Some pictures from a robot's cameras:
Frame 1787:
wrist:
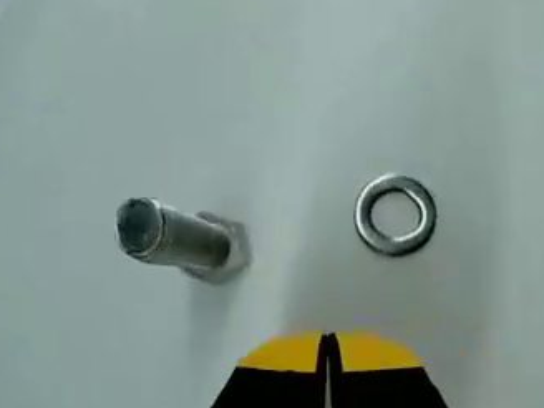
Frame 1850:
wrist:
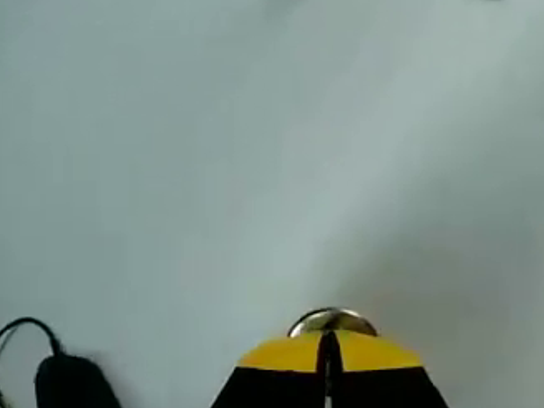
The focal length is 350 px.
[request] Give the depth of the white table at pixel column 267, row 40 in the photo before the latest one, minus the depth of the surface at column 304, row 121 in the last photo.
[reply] 41 mm
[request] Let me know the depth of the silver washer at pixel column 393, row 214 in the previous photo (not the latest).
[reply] 147 mm
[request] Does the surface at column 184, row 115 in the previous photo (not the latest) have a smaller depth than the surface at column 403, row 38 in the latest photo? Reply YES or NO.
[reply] NO
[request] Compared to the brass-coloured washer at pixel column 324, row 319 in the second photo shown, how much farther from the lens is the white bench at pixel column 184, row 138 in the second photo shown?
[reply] 27 mm
